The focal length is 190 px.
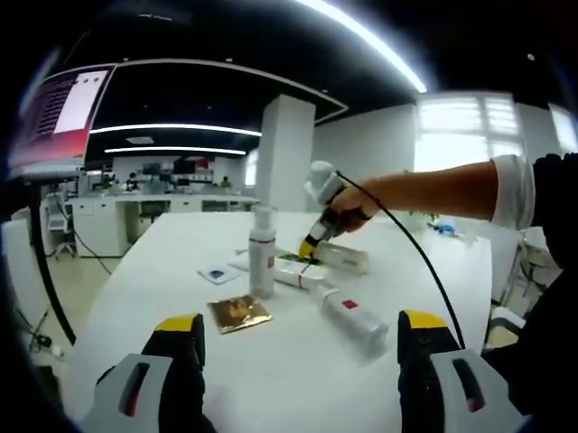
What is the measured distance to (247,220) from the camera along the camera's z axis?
0.852 meters

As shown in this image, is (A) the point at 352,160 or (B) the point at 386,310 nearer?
(B) the point at 386,310

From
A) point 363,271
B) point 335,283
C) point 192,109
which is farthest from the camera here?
point 192,109

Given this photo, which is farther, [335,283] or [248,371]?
[335,283]

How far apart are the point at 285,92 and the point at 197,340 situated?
349.5 centimetres

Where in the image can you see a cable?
(432,270)

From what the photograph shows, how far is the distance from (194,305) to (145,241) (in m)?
0.342

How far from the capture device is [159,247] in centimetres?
37.1

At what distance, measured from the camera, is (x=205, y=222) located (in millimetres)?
713

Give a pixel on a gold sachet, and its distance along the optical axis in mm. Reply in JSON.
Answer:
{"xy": [238, 313], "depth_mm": 205}

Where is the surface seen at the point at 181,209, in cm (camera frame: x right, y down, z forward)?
(-143.7, -22.7, 203.3)

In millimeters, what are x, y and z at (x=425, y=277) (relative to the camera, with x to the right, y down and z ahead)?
(285, 110, 347)

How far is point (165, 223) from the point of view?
0.628 metres

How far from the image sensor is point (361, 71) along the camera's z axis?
73.21 inches

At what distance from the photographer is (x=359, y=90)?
7.752 ft

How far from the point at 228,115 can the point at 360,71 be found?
2.942m

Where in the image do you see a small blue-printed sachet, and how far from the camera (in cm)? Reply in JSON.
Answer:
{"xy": [217, 272], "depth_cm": 30.3}

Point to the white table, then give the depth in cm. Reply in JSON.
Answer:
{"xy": [181, 271], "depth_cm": 28.4}

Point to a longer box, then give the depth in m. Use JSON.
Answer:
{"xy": [346, 258], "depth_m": 0.359}

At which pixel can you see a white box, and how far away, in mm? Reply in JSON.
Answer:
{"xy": [300, 275], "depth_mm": 280}

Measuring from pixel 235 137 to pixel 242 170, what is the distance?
1056 millimetres

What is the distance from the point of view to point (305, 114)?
2894 mm

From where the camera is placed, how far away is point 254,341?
6.46 inches
